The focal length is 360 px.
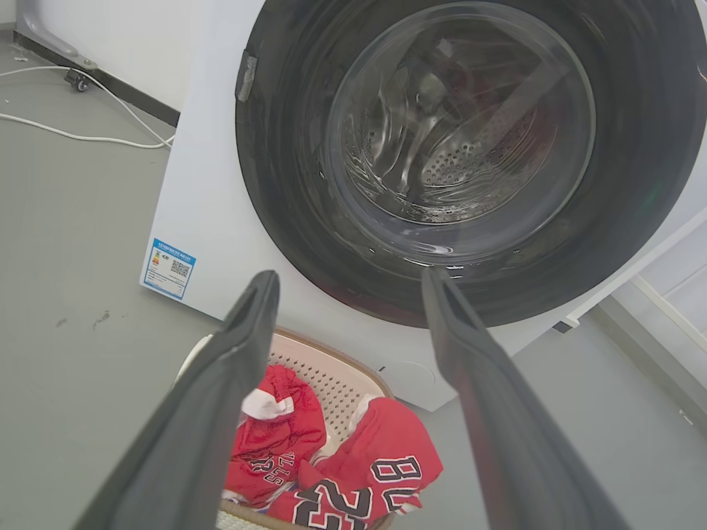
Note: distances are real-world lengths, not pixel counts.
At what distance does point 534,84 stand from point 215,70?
35.2 cm

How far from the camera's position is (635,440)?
3.564 ft

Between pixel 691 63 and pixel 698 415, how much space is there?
5.992 ft

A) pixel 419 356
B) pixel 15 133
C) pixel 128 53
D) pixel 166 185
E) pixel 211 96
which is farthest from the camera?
pixel 128 53

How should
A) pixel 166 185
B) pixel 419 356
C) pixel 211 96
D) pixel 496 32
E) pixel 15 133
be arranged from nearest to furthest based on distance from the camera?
pixel 496 32
pixel 211 96
pixel 166 185
pixel 419 356
pixel 15 133

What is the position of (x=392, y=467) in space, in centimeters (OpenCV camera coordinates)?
(4.6, 23.9, 42.8)

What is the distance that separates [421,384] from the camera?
2.245ft

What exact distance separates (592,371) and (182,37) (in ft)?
5.430

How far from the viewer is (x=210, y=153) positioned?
0.458 m

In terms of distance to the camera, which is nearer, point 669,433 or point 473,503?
point 473,503

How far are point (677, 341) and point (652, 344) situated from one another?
5.46 inches

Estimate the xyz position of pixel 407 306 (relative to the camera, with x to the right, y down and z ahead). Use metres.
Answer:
(0.075, 0.058, 0.505)

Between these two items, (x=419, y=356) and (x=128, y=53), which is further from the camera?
(x=128, y=53)

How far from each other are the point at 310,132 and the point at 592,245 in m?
0.367

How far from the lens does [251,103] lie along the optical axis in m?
0.382

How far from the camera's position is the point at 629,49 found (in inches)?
12.18

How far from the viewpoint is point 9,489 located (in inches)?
15.76

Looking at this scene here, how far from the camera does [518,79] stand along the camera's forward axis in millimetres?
379

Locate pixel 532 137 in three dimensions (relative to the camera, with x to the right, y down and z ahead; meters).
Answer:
(0.213, -0.153, 0.414)

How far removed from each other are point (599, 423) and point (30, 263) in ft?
4.698

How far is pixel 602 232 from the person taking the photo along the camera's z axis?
0.415 meters

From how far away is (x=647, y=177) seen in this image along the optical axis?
36.6cm

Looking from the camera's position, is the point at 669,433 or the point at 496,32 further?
the point at 669,433
